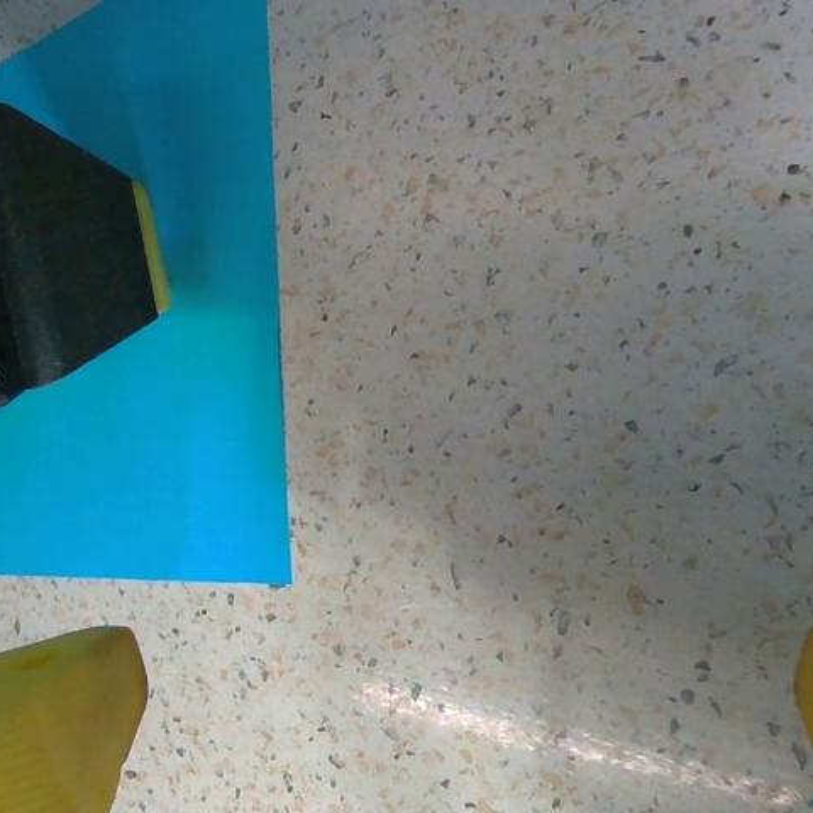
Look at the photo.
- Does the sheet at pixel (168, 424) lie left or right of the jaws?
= left
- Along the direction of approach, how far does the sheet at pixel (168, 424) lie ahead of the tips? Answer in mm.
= 109
